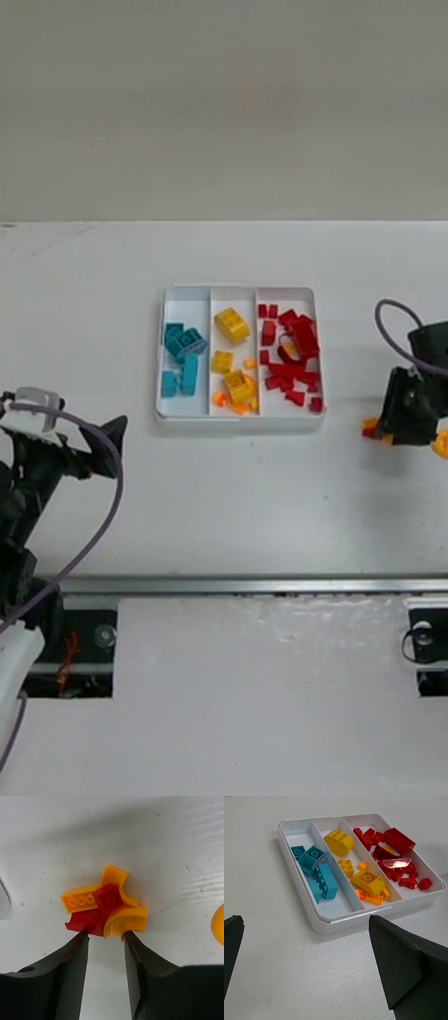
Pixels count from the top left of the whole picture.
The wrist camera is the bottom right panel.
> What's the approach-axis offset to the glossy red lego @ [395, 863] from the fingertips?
The glossy red lego @ [395, 863] lies ahead of the gripper tips, along the gripper axis, by 246 mm.
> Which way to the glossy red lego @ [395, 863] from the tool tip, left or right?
To bring the tool in line with the glossy red lego @ [395, 863], nudge it right.
